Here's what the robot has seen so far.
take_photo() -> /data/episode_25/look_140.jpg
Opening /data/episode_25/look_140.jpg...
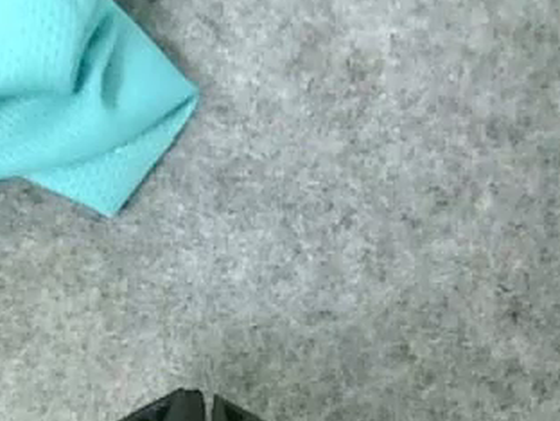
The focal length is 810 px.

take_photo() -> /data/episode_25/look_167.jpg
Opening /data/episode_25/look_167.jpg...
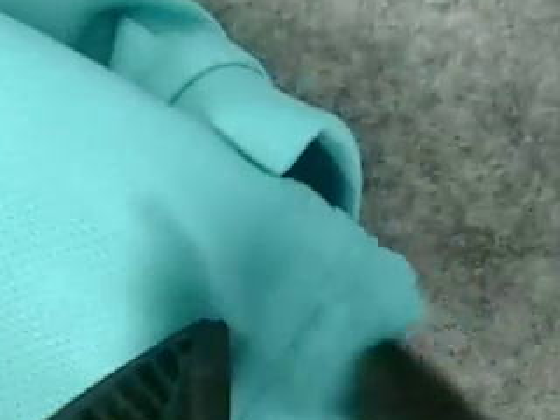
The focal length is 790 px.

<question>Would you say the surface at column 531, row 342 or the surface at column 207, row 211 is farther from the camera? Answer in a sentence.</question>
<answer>From the camera's viewpoint, the farther of the surface at column 531, row 342 and the surface at column 207, row 211 is the surface at column 531, row 342.</answer>
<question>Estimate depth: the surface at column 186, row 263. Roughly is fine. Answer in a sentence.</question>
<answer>In camera coordinates, the surface at column 186, row 263 has a depth of 127 millimetres.</answer>
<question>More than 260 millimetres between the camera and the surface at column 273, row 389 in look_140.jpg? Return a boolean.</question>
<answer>False</answer>
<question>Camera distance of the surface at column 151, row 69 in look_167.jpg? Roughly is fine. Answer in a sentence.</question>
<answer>From the lens, the surface at column 151, row 69 in look_167.jpg is about 128 millimetres away.</answer>
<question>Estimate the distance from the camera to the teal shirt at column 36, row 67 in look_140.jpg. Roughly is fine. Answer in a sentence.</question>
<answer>Judging by eye, the teal shirt at column 36, row 67 in look_140.jpg is 117 millimetres from the camera.</answer>
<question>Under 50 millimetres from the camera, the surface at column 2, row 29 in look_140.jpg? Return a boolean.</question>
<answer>False</answer>
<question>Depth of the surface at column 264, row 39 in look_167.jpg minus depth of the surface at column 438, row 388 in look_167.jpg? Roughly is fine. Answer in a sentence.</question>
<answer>How much farther the surface at column 264, row 39 in look_167.jpg is than the surface at column 438, row 388 in look_167.jpg from the camera: 23 millimetres.</answer>
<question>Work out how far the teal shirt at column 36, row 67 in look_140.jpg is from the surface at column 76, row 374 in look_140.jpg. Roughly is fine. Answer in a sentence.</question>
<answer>As the crow flies, the teal shirt at column 36, row 67 in look_140.jpg to the surface at column 76, row 374 in look_140.jpg is 51 millimetres.</answer>
